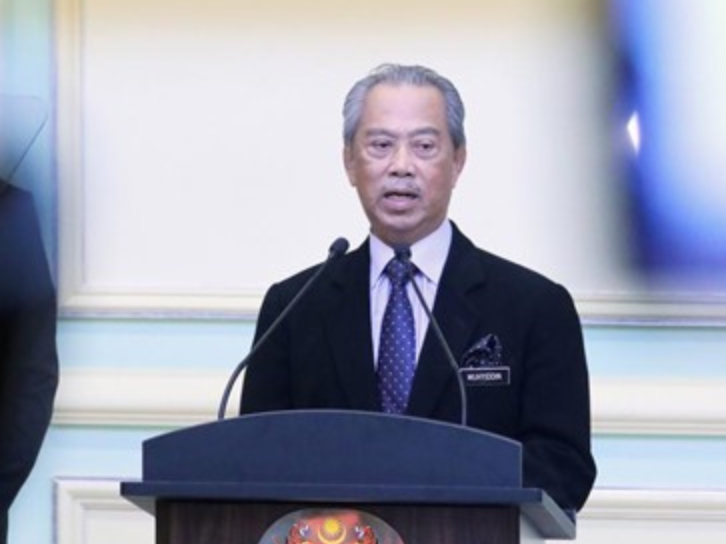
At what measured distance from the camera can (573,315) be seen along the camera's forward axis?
633 cm

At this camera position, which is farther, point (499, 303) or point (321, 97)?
point (321, 97)

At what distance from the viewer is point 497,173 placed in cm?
942

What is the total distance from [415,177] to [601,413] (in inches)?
113

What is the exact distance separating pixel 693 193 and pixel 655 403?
8.71 metres

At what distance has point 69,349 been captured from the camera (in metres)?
9.35

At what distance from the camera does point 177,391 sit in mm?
9275

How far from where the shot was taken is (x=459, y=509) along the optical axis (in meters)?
5.30

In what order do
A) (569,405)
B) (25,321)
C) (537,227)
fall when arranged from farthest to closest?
1. (537,227)
2. (569,405)
3. (25,321)

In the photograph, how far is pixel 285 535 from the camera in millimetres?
5363

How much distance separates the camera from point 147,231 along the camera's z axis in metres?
9.44

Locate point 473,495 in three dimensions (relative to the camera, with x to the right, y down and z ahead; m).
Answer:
(0.12, 0.24, 5.14)

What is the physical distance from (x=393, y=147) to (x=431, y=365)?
1.11 ft

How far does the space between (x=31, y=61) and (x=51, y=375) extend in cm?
416

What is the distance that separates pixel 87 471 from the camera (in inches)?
367

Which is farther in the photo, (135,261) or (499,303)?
(135,261)

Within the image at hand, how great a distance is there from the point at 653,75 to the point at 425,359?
570 centimetres

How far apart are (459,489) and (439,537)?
151 millimetres

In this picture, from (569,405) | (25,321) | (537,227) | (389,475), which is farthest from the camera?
(537,227)

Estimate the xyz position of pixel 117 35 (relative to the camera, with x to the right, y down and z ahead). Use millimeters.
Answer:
(-502, -484, 9567)

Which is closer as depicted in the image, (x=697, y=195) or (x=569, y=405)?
(x=697, y=195)

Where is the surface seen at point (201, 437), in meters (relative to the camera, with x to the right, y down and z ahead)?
(-0.19, 0.19, 5.40)

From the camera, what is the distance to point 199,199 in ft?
31.1
